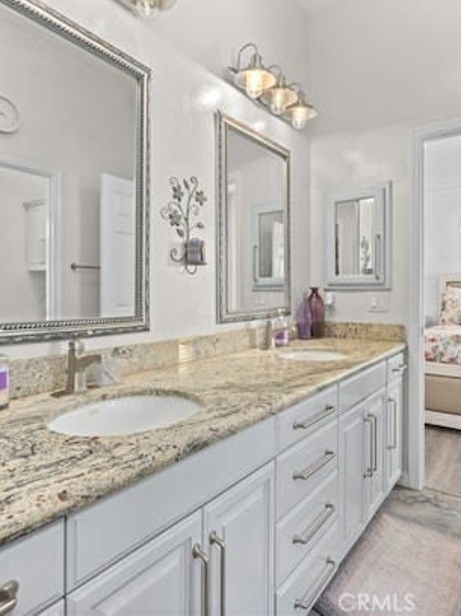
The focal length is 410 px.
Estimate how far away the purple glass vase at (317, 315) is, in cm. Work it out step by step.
Endpoints: (315, 286), (319, 337)
True size ~ 32.1 cm
Size in the image = sqrt((319 - 315)**2 + (337 - 286)**2) = 51 px
Depth = focal length * true size / size in the image = 410 * 32.1 / 51 = 258.1 cm
